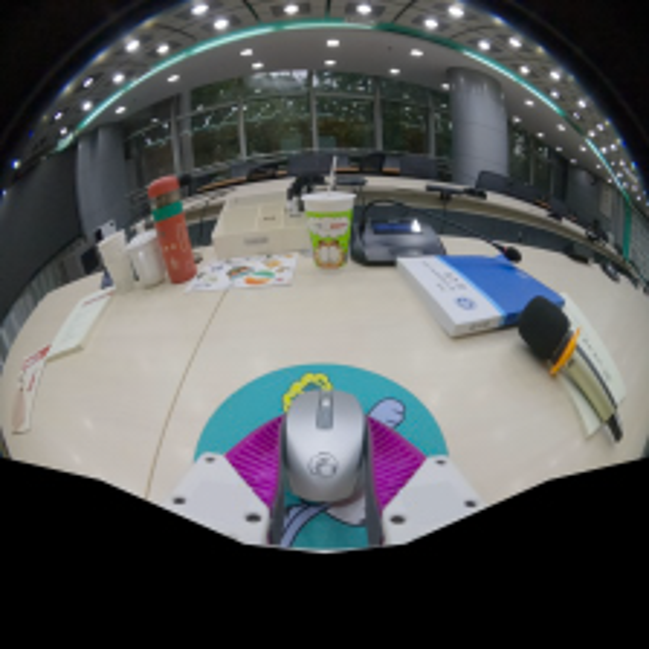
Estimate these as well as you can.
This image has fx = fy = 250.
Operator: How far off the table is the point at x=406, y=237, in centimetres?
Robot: Its height is 3.7 centimetres.
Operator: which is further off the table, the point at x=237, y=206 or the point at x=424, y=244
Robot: It's the point at x=237, y=206.
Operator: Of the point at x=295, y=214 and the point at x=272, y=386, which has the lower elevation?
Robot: The point at x=272, y=386 is lower.
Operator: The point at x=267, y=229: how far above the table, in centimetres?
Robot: Its height is 5.2 centimetres.
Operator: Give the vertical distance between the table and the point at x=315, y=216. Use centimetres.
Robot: It's 10.4 centimetres up.
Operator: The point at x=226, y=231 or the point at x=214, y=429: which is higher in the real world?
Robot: It's the point at x=226, y=231.
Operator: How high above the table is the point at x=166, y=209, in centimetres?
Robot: Its height is 15.8 centimetres.
